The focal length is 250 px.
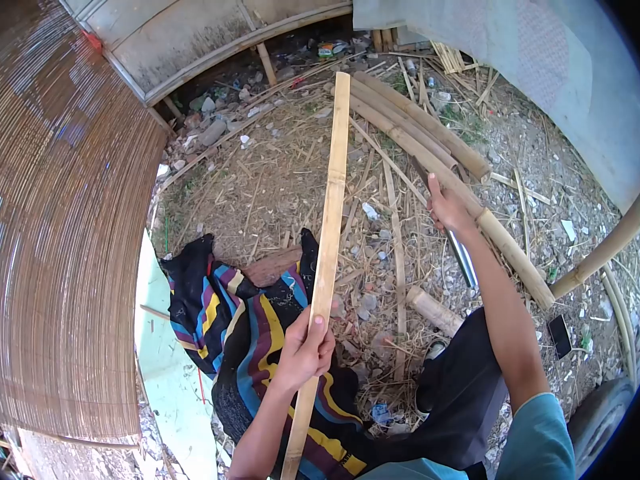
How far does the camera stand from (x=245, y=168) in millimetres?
1291

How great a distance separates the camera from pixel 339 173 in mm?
352

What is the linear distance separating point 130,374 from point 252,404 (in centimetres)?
111.7

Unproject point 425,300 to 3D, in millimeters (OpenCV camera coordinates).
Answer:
(345, 195, 727)

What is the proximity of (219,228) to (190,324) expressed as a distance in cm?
49.5

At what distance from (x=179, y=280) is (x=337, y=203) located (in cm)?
97.1

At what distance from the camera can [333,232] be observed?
1.107 feet

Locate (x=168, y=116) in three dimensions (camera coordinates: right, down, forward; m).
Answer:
(-1.384, -1.144, 1.744)

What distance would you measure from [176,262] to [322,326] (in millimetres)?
978

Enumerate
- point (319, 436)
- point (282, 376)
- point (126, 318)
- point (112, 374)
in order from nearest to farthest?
point (282, 376) < point (319, 436) < point (112, 374) < point (126, 318)

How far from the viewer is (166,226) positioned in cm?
126.7

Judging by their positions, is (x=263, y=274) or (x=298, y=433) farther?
(x=263, y=274)

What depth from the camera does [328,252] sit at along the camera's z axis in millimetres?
333

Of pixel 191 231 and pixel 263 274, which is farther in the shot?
pixel 191 231

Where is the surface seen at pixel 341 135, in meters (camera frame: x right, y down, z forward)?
(0.036, -0.164, 0.362)

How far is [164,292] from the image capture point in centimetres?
108.9

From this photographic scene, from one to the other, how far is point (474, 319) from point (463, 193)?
671 millimetres

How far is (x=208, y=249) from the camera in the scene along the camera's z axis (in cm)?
107.0

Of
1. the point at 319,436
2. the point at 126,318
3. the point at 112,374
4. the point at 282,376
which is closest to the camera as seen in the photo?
the point at 282,376

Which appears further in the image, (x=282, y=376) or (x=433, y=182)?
(x=433, y=182)

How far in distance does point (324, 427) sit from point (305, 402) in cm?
18.1

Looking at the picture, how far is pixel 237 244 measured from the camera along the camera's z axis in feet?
3.631

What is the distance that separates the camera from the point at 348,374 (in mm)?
720
